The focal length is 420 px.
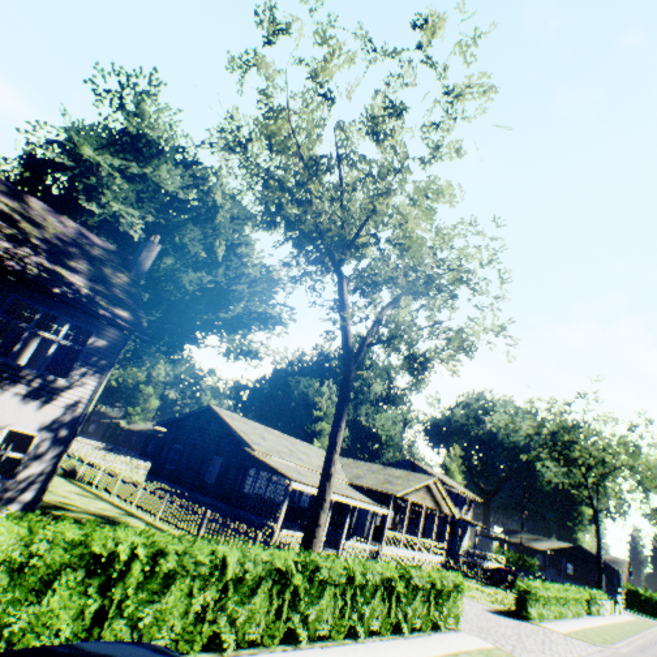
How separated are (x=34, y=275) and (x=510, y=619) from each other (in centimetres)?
2676

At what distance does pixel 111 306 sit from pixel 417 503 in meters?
30.0

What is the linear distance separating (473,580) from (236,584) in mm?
35024

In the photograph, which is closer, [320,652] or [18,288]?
[320,652]

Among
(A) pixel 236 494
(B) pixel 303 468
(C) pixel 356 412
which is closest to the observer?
(A) pixel 236 494

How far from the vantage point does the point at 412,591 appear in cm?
1394

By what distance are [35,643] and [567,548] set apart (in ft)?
275

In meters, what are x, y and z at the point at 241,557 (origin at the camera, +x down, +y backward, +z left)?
(4.65, -9.08, 1.73)

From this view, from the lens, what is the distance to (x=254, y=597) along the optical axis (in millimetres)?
9208

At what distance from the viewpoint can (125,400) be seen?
8280cm

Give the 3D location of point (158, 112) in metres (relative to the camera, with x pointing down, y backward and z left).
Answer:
(-20.73, -39.95, 16.11)

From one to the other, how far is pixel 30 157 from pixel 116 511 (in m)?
30.8

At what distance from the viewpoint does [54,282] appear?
15.6 meters

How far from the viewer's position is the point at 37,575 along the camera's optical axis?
6282mm

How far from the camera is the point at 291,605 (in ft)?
33.5

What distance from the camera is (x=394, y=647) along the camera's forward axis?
468 inches

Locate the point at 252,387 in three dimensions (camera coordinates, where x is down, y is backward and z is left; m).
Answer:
(9.64, -71.74, 12.39)

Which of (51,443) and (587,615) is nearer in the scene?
(51,443)

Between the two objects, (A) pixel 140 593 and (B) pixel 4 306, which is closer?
(A) pixel 140 593

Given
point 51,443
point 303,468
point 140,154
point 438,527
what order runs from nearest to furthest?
1. point 51,443
2. point 303,468
3. point 140,154
4. point 438,527

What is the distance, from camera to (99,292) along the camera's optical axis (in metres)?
17.4

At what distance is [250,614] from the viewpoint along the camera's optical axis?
30.0 feet

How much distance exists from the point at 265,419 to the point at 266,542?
52.5 m
